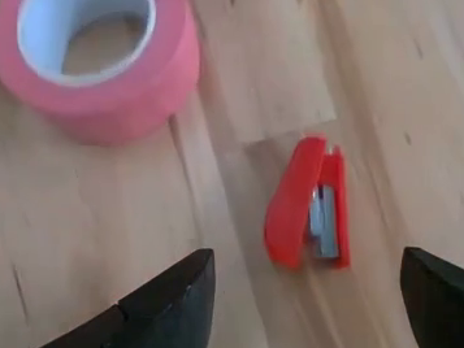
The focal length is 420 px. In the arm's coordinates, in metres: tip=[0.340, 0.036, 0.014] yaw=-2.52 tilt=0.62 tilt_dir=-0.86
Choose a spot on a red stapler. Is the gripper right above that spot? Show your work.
Red stapler: at (308, 205)
Spot straight below the gripper: (310, 271)
Offset right in the image ≈ 0.000 m
Offset up in the image ≈ 0.019 m
Image right, in the arm's axes = (cos(yaw), sin(yaw)) = (cos(-2.52), sin(-2.52)) = (-0.813, -0.582)
Image up, in the arm's axes = (-sin(yaw), cos(yaw)) = (0.582, -0.813)
Move = offset right · image right + offset up · image up = 0.000 · (-0.813, -0.582) + 0.019 · (0.582, -0.813) = (0.011, -0.015) m
Target = tip + move = (0.340, 0.036) + (0.011, -0.015) = (0.351, 0.021) m
Length of the move = √(0.011² + (-0.015)²) = 0.019 m
Lined up (within 0.02 m)? 0.019 < 0.02, so yes
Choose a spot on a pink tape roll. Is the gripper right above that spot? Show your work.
Pink tape roll: at (108, 105)
Spot straight below the gripper: (310, 271)
Offset right in the image ≈ -0.061 m
Offset up in the image ≈ 0.047 m
Image right, in the arm's axes = (cos(yaw), sin(yaw)) = (cos(-2.52), sin(-2.52)) = (-0.813, -0.582)
Image up, in the arm's axes = (-sin(yaw), cos(yaw)) = (0.582, -0.813)
Move = offset right · image right + offset up · image up = -0.061 · (-0.813, -0.582) + 0.047 · (0.582, -0.813) = (0.077, -0.003) m
Target = tip + move = (0.340, 0.036) + (0.077, -0.003) = (0.417, 0.033) m
Length of the move = √(0.077² + (-0.003)²) = 0.077 m
Lined up (within 0.02 m)? 0.077 ≥ 0.02, so no
